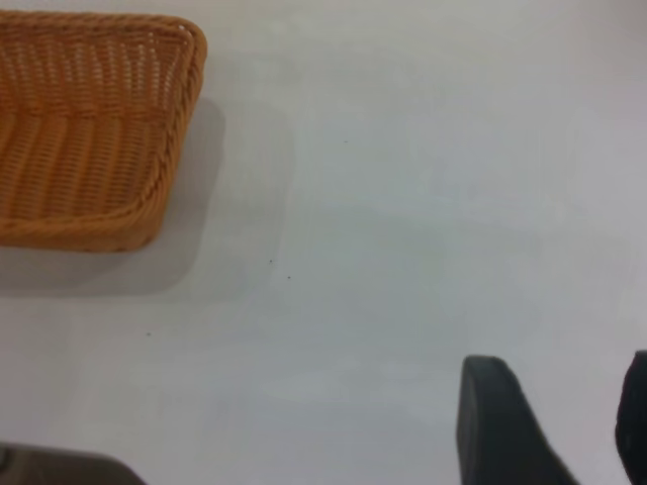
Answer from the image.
**Question:** Of the two, the surface at (527, 387) and the yellow basket at (91, 121), which one is farther back?
**Answer:** The yellow basket at (91, 121).

**Question:** Of the two, the surface at (565, 400) and the surface at (585, 156), which one is farther back?
**Answer:** The surface at (585, 156).

**Question:** Of the two, the surface at (452, 183) and the surface at (446, 420), which one is farther back?
**Answer:** The surface at (452, 183).

